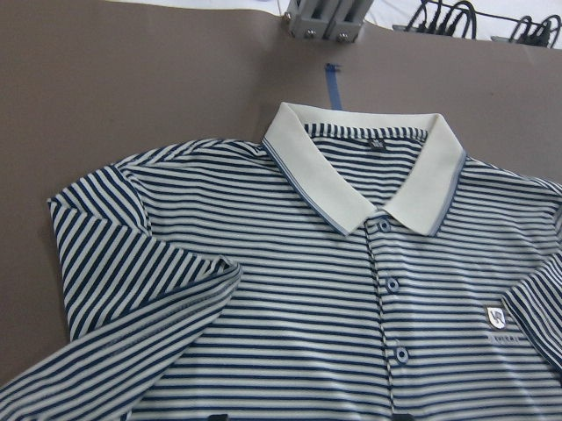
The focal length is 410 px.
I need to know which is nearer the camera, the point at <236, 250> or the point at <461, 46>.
point at <236, 250>
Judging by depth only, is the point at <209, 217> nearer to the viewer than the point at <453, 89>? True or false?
True.
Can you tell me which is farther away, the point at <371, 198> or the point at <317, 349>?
point at <371, 198>
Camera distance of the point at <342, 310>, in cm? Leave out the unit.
29.0
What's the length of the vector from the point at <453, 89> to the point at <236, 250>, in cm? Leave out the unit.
29.0
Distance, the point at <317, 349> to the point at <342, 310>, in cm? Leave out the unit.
3.5
